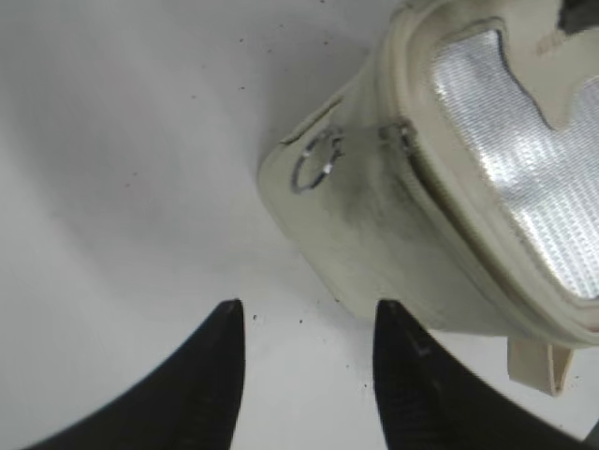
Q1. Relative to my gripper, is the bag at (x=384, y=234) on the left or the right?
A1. Right

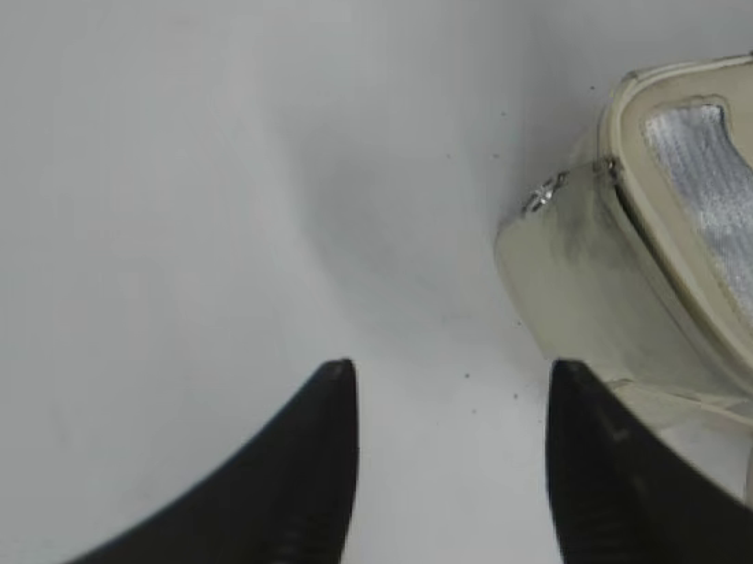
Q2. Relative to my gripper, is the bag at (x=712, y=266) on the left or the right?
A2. Right

